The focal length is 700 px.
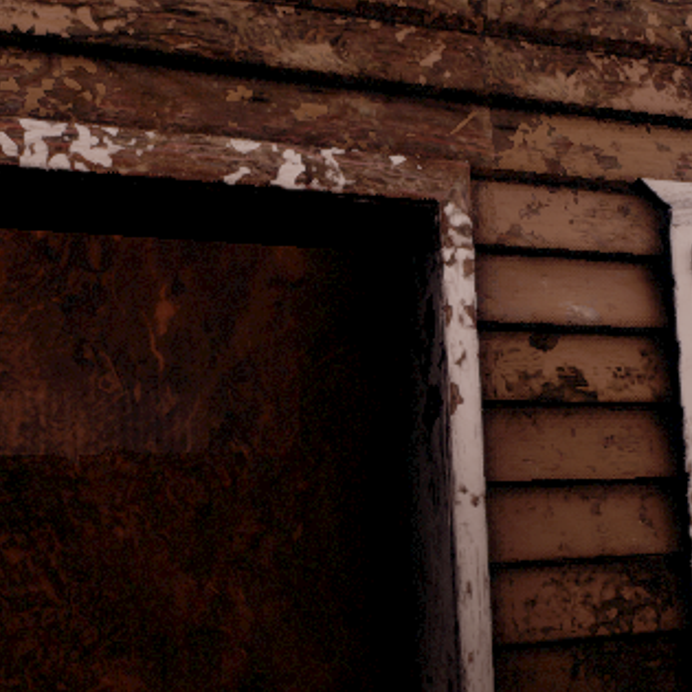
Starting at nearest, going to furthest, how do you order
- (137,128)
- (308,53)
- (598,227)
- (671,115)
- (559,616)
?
(137,128), (559,616), (308,53), (598,227), (671,115)

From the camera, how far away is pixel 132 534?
152 inches

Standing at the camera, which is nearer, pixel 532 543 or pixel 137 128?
pixel 137 128

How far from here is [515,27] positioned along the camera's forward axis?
7.20 feet

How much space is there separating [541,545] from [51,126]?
1.57 m

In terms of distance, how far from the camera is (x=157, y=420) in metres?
13.2

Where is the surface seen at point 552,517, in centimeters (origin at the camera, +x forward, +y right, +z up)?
(189, 56, -48)

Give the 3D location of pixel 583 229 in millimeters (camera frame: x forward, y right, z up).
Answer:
(2115, 666, 306)

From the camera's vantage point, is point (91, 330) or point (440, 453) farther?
point (91, 330)

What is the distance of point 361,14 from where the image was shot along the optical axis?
207cm

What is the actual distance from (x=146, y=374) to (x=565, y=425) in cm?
1149

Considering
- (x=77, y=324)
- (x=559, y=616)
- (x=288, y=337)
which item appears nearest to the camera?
(x=559, y=616)

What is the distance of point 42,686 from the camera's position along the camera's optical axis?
3.47 metres

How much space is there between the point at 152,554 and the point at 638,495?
2.81m

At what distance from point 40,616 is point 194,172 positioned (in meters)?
2.92

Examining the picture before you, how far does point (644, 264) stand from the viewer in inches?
85.4

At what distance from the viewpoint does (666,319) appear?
213 cm

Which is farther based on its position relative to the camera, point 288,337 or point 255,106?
point 288,337

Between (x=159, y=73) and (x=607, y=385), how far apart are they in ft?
4.73

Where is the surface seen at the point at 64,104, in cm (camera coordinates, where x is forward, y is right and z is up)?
(175, -67, 56)

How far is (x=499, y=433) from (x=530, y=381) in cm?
17

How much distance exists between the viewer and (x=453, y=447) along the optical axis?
5.64 ft

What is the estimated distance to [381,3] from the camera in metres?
2.07
